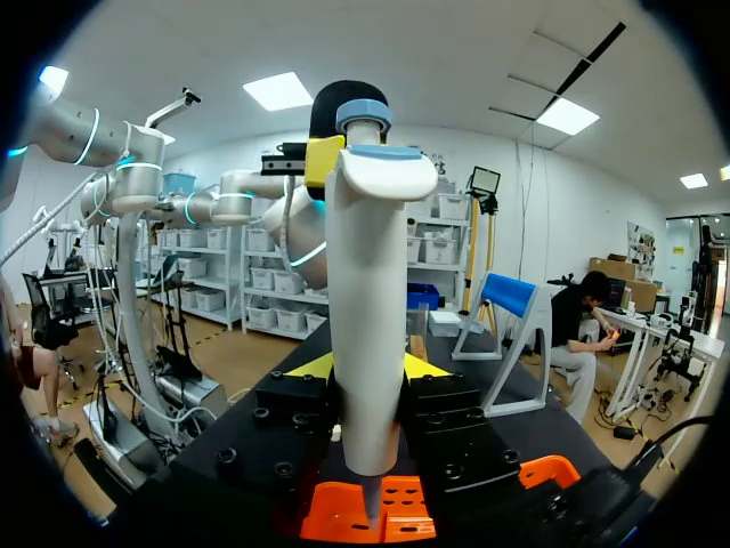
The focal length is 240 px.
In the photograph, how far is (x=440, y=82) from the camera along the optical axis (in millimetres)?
1660

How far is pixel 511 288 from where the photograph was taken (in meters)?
0.46

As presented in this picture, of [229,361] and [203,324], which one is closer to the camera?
[229,361]

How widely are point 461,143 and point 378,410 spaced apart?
310.0 cm

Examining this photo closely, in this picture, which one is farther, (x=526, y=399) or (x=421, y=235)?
(x=421, y=235)

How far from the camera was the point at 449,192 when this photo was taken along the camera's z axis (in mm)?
2572

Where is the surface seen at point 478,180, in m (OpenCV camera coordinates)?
(0.929, -0.732, 1.822)

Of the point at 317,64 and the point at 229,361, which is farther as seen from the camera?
the point at 229,361

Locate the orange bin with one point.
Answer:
[341, 518]

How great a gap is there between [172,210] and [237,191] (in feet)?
1.09

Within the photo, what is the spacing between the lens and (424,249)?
218.7 centimetres

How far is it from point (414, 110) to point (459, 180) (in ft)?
3.18

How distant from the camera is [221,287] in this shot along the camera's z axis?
8.316 feet

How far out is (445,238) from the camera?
2.01 metres

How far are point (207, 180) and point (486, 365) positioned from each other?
13.583 ft

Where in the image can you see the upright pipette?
[365, 321]

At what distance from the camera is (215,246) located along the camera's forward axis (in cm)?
242.4

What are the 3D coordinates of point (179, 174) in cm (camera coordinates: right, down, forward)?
(-280.0, -136.1, 252.6)

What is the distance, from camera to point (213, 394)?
90.7cm
